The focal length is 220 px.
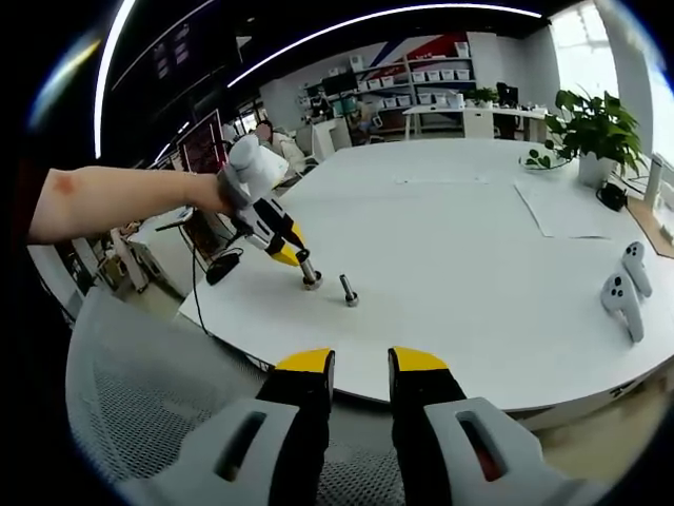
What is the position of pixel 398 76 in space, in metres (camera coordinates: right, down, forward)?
(1.074, -4.105, 3.912)

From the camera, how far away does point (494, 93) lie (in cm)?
202.5

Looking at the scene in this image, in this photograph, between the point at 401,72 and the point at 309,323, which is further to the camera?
the point at 401,72

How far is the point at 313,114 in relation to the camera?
13.862 ft

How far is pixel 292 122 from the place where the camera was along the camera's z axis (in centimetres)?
503.1

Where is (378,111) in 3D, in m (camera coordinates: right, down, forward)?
(0.626, -3.385, 4.538)

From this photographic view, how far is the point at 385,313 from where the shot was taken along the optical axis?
1.038 ft

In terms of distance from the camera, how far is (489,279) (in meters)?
0.305

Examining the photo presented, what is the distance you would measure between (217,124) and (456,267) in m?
0.818

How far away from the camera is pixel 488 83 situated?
3012mm

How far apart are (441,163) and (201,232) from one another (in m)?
2.701

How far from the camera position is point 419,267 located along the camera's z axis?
1.208 feet

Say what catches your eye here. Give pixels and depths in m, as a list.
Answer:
- threaded stud (311,276): 0.383 m

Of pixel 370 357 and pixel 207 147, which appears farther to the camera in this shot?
pixel 207 147

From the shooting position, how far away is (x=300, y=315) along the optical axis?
1.157 feet

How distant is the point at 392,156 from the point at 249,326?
84.6 centimetres

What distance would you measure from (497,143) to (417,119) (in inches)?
169.84

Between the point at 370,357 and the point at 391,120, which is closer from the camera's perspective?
the point at 370,357
